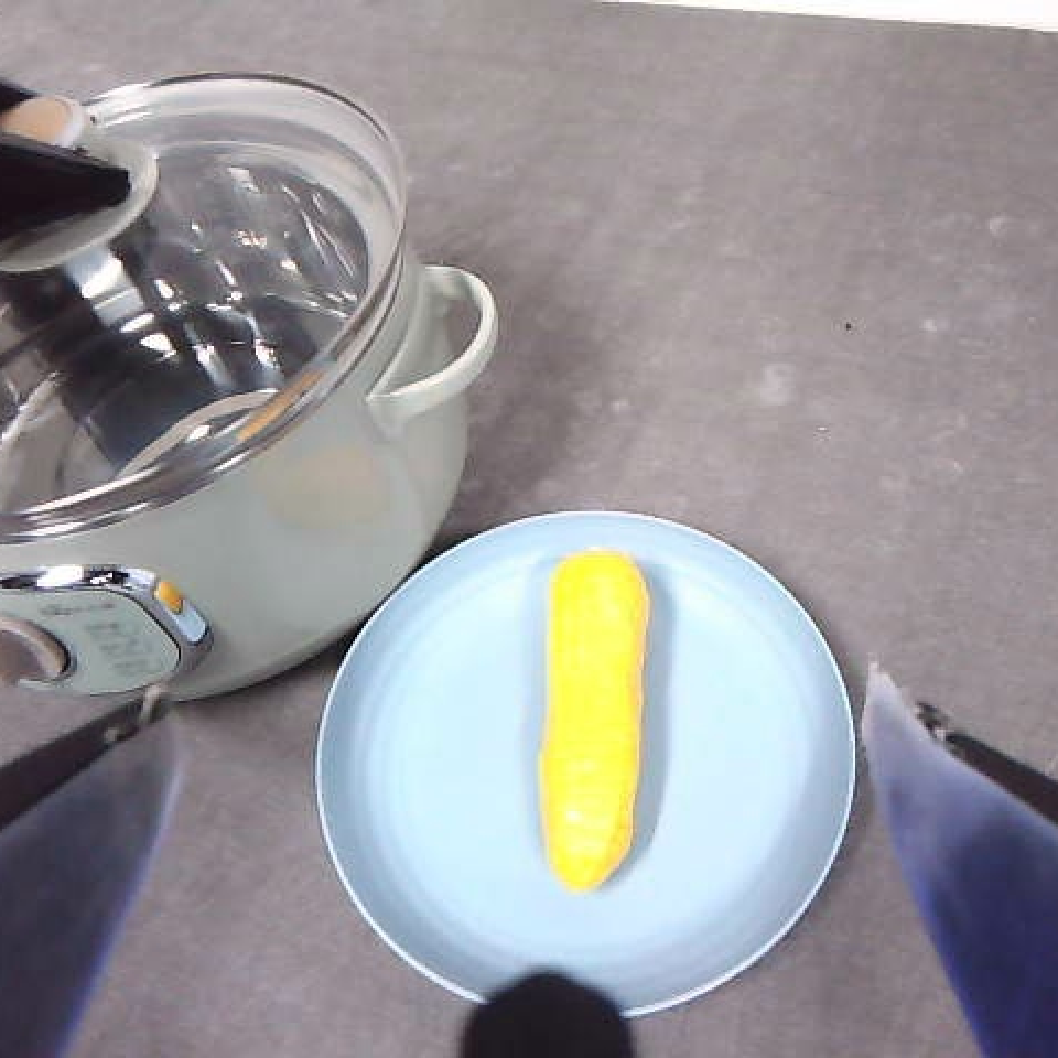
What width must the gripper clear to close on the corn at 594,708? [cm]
Approximately 3.5 cm
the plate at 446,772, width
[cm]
Approximately 20.0 cm
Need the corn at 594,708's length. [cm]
Approximately 12.8 cm
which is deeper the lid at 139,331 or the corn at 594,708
The lid
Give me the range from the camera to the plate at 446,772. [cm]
Approximately 38.8 cm
